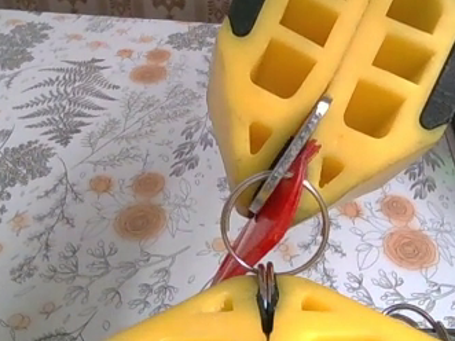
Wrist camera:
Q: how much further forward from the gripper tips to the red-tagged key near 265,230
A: 1.1 cm
